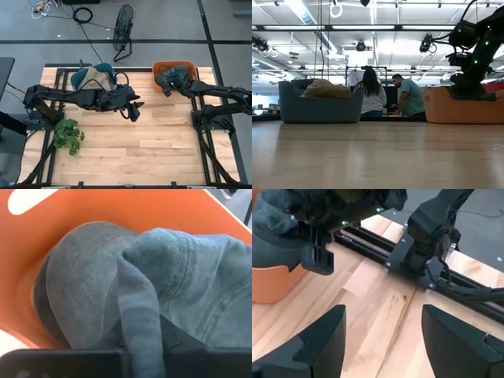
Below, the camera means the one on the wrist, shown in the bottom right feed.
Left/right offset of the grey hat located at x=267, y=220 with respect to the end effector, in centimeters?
17.1 cm left

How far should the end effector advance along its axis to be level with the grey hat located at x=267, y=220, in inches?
~12.4 in

